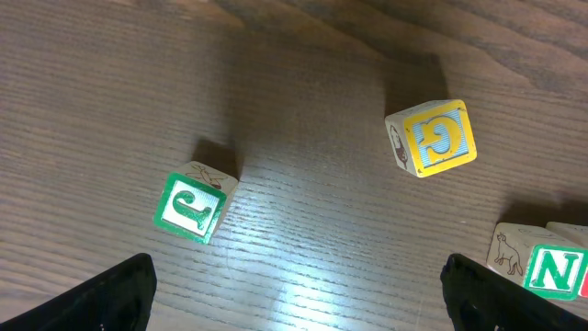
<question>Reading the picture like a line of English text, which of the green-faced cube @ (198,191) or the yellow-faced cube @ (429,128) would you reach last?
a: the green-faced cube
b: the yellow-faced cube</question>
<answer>b</answer>
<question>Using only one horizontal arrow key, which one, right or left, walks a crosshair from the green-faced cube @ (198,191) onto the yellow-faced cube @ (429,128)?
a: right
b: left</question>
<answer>a</answer>
